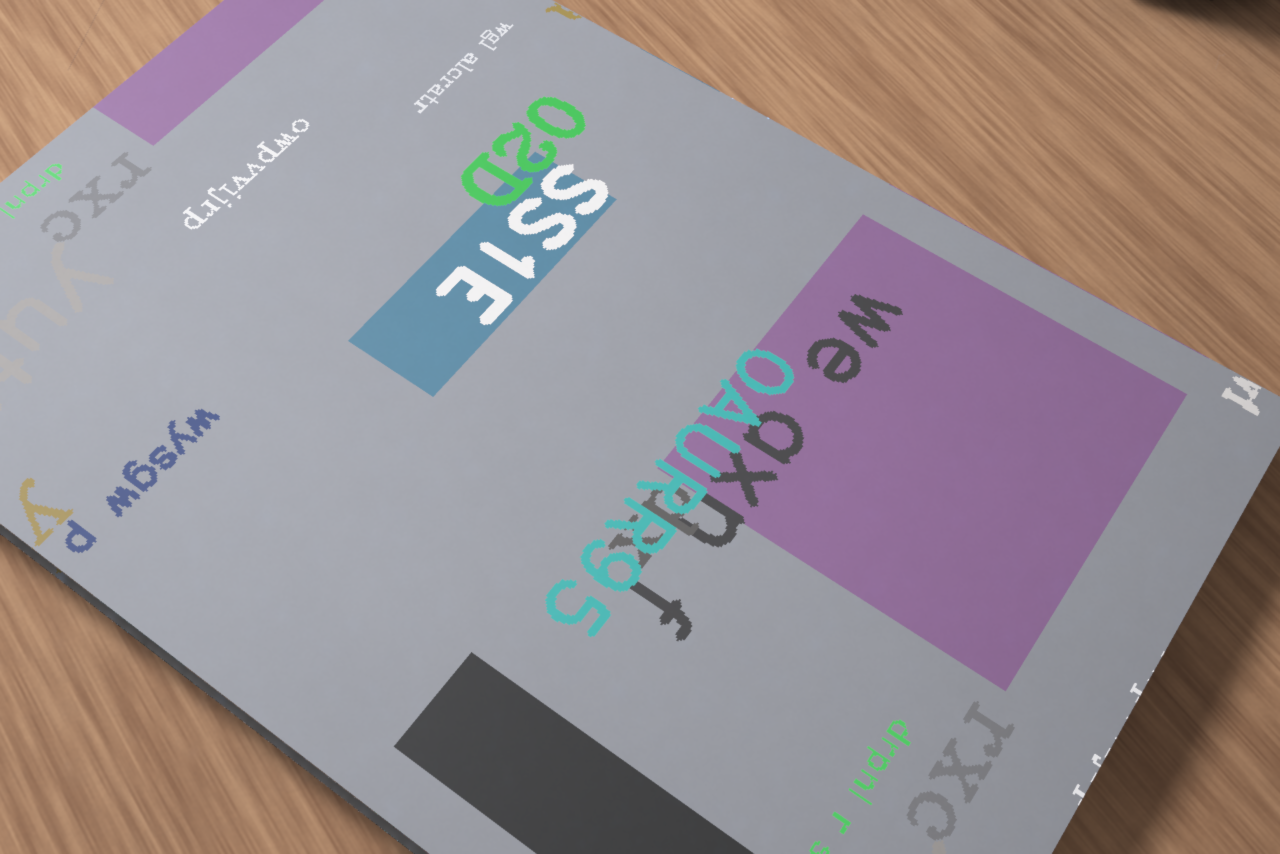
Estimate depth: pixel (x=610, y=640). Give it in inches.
9.1

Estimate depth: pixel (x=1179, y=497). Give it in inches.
9.7

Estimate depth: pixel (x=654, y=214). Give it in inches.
10.8

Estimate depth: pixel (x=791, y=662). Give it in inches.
9.0

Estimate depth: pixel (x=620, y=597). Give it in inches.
9.2

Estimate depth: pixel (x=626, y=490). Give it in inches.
9.6

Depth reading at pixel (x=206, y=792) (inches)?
9.0

